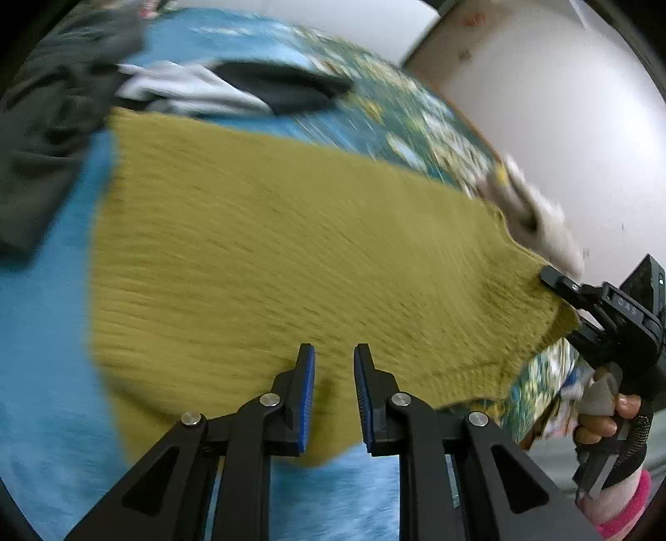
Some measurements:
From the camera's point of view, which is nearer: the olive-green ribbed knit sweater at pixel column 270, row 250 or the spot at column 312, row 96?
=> Closer: the olive-green ribbed knit sweater at pixel column 270, row 250
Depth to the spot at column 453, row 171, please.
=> The camera is 45.8 cm from the spot at column 453, row 171.
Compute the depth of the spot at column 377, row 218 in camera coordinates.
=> 21.2 cm or so.
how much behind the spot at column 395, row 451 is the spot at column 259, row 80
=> 17.5 cm farther.
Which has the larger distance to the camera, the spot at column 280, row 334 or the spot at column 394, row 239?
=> The spot at column 394, row 239 sits farther back.
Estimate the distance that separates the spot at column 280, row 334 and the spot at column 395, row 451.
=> Estimated: 9.0 cm.
